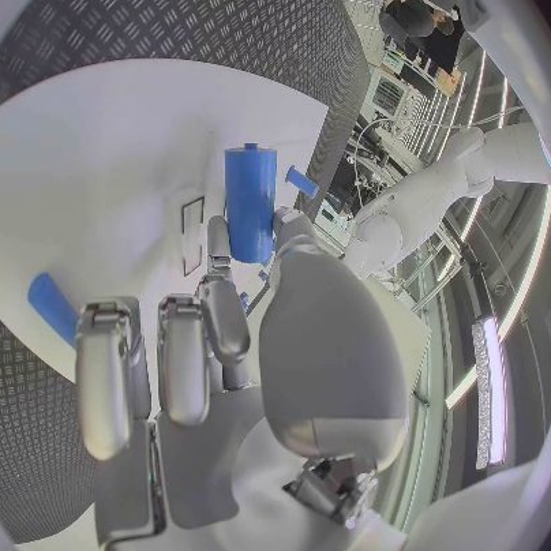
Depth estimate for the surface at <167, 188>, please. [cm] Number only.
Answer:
9.6
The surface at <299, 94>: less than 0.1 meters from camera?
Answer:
no
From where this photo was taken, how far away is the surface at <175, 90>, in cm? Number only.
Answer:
6.8
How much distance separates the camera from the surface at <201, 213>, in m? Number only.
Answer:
0.119
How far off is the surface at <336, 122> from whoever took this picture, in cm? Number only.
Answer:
31.7
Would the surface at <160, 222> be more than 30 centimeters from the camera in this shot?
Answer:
no
